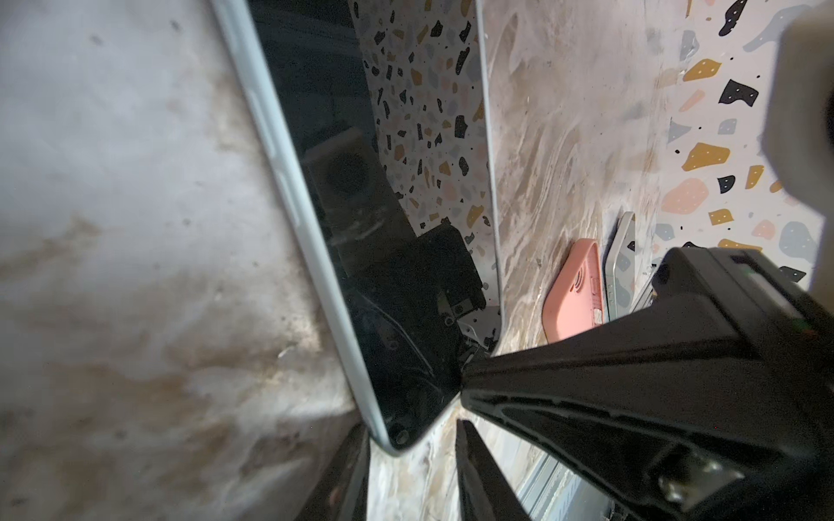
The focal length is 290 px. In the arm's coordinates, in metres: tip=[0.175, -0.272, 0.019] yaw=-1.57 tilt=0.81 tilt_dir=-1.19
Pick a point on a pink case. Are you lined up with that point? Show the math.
Pink case: pixel (563, 310)
Going straight down, the gripper lands at: (402, 439)
Gap right in the image: about 0.148 m
Gap up in the image: about 0.008 m
Image right, in the arm's axes = (cos(yaw), sin(yaw)) = (cos(-1.57), sin(-1.57)) = (0.001, -1.000)
Image up, in the arm's axes = (-sin(yaw), cos(yaw)) = (1.000, 0.001)
Move = gap right * image right + gap up * image up = 0.148 * (0.001, -1.000) + 0.008 * (1.000, 0.001) = (0.008, -0.148) m
Goal = tip + move = (0.175, -0.272) + (0.008, -0.148) = (0.183, -0.420) m
Length of the move = sqrt(0.008^2 + (-0.148)^2) = 0.148 m
Lined up (within 0.02 m)? 0.148 >= 0.02, so no
